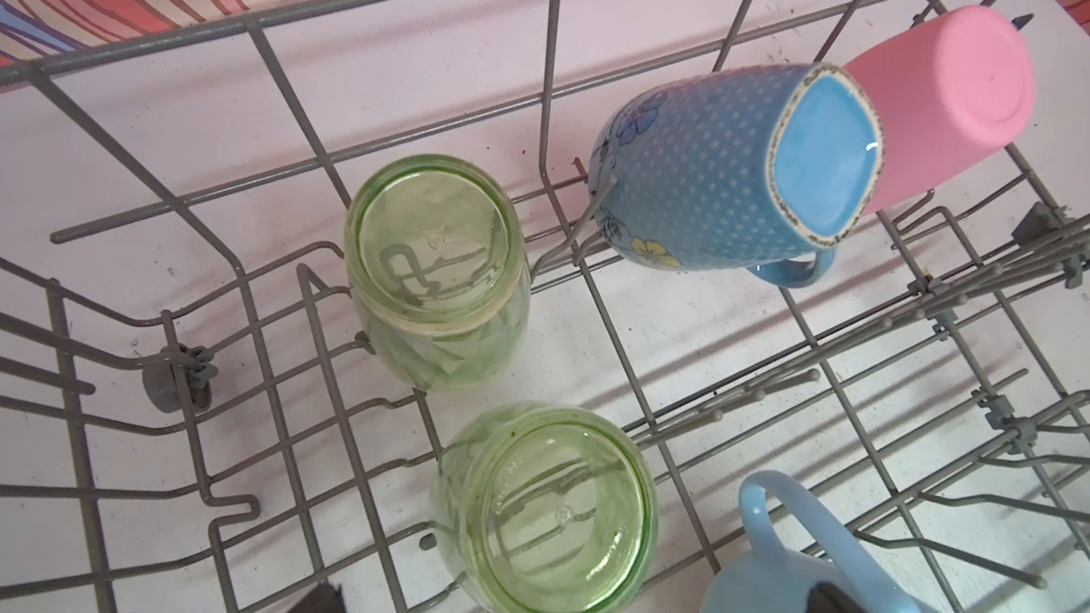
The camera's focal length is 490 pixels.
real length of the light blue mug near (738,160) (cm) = 11.6
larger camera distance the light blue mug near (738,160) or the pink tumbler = pink tumbler
